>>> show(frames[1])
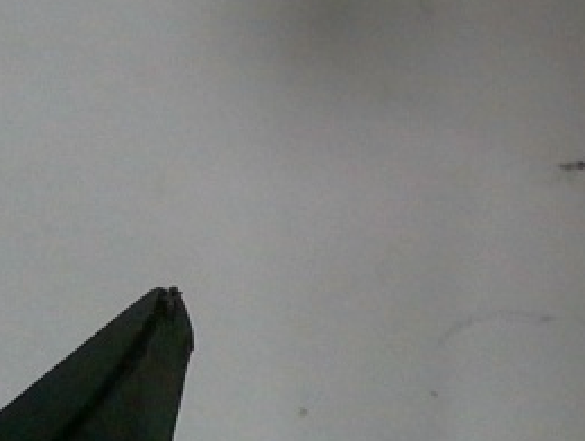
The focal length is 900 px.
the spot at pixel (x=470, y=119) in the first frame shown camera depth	19 cm.
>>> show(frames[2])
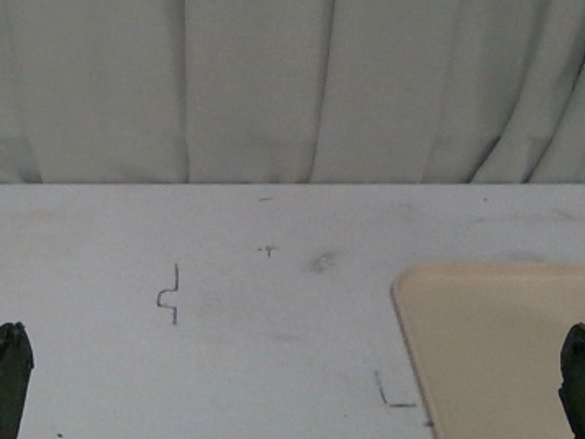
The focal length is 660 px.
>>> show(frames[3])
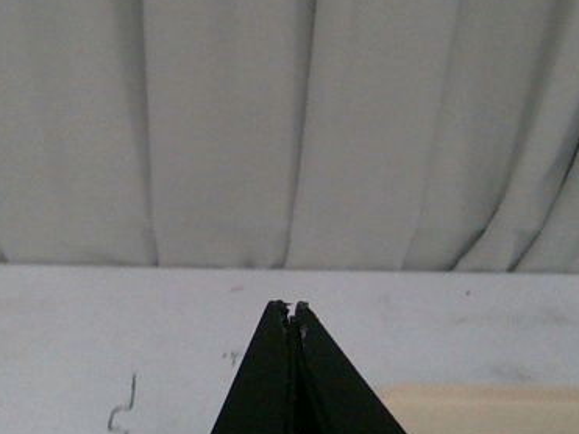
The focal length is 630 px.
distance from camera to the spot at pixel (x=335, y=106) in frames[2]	57 cm.
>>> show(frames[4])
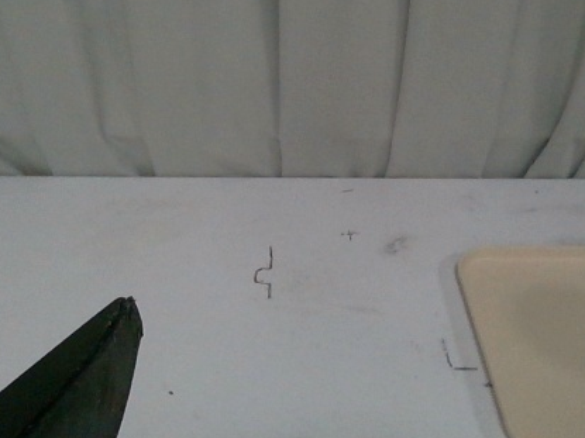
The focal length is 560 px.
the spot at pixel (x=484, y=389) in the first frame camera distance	20 cm.
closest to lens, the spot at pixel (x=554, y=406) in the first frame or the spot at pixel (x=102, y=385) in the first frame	The spot at pixel (x=102, y=385) in the first frame.
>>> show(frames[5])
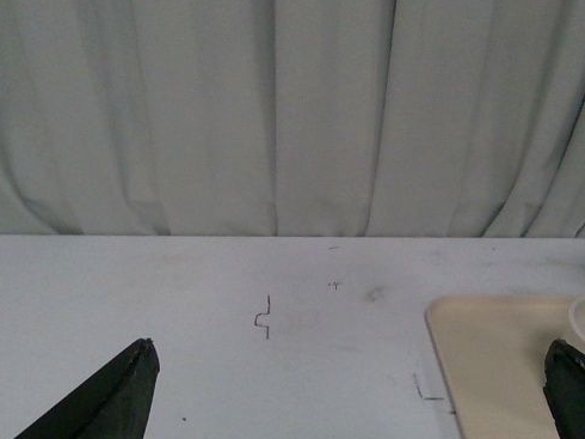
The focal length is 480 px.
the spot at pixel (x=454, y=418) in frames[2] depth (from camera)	42 cm.
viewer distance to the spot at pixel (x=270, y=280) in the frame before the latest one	50 cm.
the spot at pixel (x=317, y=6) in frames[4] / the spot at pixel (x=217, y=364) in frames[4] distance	31 cm.
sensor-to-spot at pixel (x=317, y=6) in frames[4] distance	49 cm.
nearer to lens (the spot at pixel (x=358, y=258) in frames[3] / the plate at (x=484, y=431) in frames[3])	The plate at (x=484, y=431) in frames[3].
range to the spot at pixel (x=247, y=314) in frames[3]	53 cm.
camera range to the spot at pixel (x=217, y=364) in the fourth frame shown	42 cm.
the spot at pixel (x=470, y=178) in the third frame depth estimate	53 cm.
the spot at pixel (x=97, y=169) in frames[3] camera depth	48 cm.
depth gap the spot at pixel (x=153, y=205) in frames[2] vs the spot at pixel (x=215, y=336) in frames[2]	14 cm.
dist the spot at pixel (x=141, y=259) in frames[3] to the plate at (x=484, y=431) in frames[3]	31 cm.
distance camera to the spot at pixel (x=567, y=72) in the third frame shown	45 cm.
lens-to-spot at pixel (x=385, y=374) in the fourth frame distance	41 cm.
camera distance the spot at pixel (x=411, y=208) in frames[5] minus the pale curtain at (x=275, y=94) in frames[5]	8 cm.
